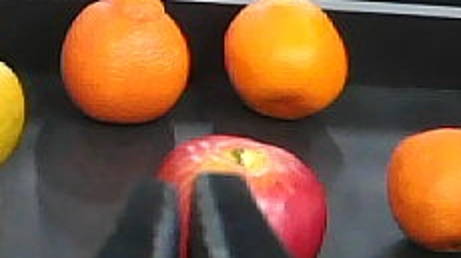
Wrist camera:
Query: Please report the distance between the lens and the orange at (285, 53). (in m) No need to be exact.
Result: ~0.73 metres
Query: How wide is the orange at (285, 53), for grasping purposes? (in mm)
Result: ~90 millimetres
